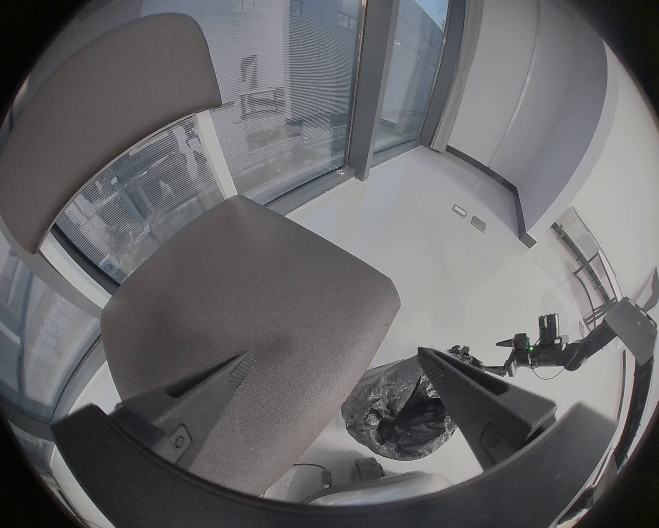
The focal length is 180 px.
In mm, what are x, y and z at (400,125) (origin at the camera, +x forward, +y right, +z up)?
(1338, 673, 1309)

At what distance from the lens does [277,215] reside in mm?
288

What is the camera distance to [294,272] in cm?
21.9

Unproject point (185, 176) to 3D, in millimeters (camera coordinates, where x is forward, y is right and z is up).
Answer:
(500, -526, 324)

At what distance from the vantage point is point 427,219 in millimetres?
990

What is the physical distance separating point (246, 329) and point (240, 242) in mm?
130

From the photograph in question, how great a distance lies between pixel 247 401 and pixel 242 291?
0.393ft

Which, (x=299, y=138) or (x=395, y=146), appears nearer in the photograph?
(x=299, y=138)

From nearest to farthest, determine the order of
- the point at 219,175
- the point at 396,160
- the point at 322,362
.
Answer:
the point at 322,362 → the point at 219,175 → the point at 396,160

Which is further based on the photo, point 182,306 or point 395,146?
point 395,146

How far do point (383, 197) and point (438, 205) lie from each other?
41.9cm

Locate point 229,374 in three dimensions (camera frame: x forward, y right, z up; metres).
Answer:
(0.069, -0.048, -0.052)

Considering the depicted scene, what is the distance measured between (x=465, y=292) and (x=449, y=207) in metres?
0.70

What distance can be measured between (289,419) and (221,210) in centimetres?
33.1

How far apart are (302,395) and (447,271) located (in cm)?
89.2

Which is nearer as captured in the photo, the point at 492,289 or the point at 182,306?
the point at 182,306

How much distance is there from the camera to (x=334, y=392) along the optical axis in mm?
150

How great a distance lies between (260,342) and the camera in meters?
0.17

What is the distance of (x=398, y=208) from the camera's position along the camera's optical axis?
102.3cm

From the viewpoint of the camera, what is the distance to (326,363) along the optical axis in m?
0.16

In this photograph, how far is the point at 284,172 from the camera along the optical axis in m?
0.85

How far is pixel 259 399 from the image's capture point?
13.6 cm

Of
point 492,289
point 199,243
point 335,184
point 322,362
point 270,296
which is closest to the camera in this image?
point 322,362
